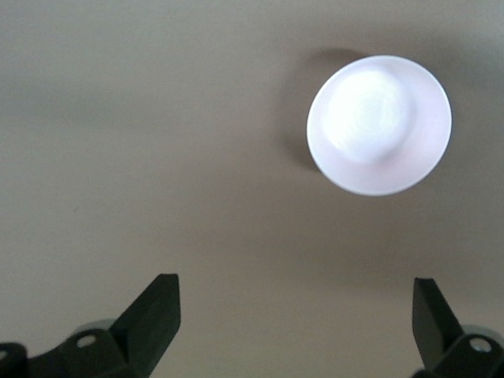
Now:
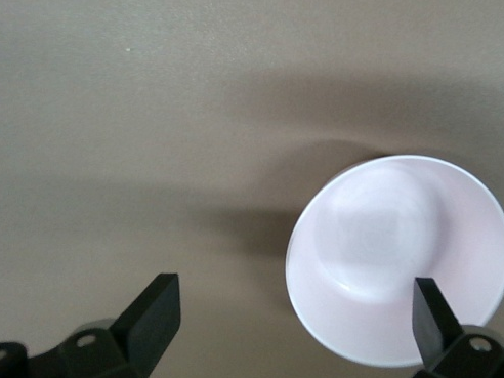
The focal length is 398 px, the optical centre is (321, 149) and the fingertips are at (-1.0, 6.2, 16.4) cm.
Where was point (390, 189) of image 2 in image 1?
[378, 84]
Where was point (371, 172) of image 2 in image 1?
[366, 71]
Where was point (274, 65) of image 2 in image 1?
out of view
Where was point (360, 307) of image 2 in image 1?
[353, 163]
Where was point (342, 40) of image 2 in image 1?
out of view
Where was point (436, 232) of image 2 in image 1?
[407, 117]
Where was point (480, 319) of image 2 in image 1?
[425, 172]
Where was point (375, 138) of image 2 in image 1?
[370, 48]
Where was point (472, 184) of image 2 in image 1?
[431, 82]
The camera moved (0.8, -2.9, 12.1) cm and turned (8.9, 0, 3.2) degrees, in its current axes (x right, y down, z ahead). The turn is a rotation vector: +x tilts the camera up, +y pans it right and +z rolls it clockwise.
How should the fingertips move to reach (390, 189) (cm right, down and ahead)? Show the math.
In image 1: (378, 84)
Lens distortion: small
With the camera's turn undone = (378, 84) rotated by (-8.9, 0, -3.2) degrees = (375, 143)
Disparity in y = 143 - 189 = -46 px
Pixels from centre = 143 - 149 = -6 px
Depth = (focal length * move down - pixels from centre * move ahead) / disparity = (398 * (-2.9) - (-6) * 12.1) / (-46) = (-1154.2 - (-72.6)) / (-46) = -1081.6 / (-46) = 23.5 cm
Right of the camera = (x - centre x) * depth / focal length = (390 - 321) * 23.5 / 398 = 4.1 cm
Down from the camera = (y - centre y) * depth / focal length = (189 - 149) * 23.5 / 398 = 2.4 cm
From the fingertips = (right, down, depth) - fingertips = (4.1, 2.4, 23.5) - (-1.0, 6.2, 16.4) = (5.1, -3.8, 7.1) cm
Would closing now pinch that exact spot? no
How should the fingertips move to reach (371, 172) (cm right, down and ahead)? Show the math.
In image 1: (366, 71)
Lens distortion: small
With the camera's turn undone = (366, 71) rotated by (-8.9, 0, -3.2) degrees = (363, 131)
Disparity in y = 131 - 172 = -41 px
Pixels from centre = 131 - 149 = -18 px
Depth = (focal length * move down - pixels from centre * move ahead) / disparity = (398 * (-2.9) - (-18) * 12.1) / (-41) = (-1154.2 - (-217.8)) / (-41) = -936.4 / (-41) = 22.8 cm
Right of the camera = (x - centre x) * depth / focal length = (371 - 321) * 22.8 / 398 = 2.9 cm
Down from the camera = (y - centre y) * depth / focal length = (172 - 149) * 22.8 / 398 = 1.3 cm
From the fingertips = (right, down, depth) - fingertips = (2.9, 1.3, 22.8) - (-1.0, 6.2, 16.4) = (3.9, -4.9, 6.4) cm
Would closing now pinch that exact spot? no
